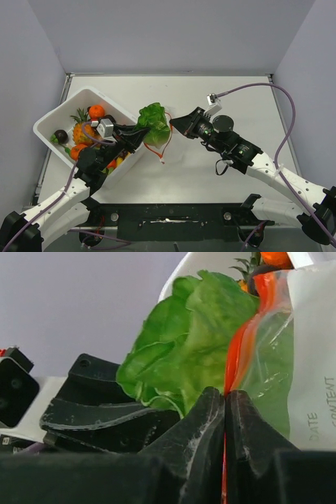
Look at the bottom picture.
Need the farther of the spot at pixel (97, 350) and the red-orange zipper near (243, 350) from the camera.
The spot at pixel (97, 350) is the more distant one.
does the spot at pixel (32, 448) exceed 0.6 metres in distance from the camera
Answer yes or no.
No
